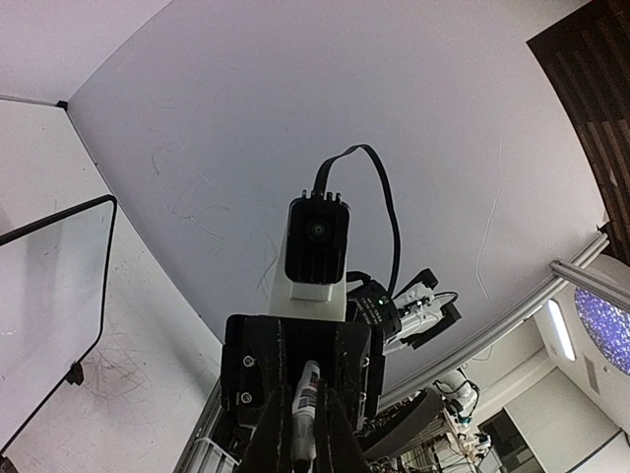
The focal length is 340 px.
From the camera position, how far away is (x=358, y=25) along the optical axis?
59.7 centimetres

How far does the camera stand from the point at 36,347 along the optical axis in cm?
23.4

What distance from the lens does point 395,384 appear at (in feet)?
2.356

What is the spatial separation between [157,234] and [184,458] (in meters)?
0.461

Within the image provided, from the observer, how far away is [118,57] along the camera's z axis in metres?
0.629

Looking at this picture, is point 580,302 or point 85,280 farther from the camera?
point 580,302

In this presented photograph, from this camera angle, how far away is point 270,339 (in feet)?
0.545

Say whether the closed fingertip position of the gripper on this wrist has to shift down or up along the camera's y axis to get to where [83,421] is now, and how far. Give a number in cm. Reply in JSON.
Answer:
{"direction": "down", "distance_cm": 18.2}

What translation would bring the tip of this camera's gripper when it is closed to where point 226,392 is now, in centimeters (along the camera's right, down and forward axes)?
(-4.9, 4.6, 9.0)

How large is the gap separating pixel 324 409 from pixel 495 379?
15.272 ft

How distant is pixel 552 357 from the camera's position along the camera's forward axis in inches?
139.11

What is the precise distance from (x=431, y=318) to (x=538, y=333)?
4.350m

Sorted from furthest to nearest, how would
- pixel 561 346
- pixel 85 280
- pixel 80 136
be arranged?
1. pixel 561 346
2. pixel 80 136
3. pixel 85 280

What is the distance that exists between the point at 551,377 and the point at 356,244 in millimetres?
4956

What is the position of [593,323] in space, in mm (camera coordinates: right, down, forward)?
(2966, 963, 2493)

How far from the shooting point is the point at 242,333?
171mm

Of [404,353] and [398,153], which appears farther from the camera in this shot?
[404,353]

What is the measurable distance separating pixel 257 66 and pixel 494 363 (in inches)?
168.57

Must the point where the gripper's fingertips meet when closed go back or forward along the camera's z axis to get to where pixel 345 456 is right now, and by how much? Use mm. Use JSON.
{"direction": "back", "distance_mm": 34}

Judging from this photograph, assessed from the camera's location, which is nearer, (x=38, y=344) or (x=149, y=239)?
(x=38, y=344)

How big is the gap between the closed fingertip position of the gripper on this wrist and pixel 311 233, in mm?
117

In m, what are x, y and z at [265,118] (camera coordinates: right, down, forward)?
(-0.082, -0.224, 0.645)

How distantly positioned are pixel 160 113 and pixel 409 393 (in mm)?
849

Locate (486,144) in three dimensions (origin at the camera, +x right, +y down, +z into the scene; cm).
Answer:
(38.0, -18.1, 62.2)

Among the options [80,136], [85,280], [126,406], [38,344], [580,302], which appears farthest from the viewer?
[580,302]

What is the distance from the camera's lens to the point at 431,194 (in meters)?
0.648

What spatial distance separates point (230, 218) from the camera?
2.234 ft
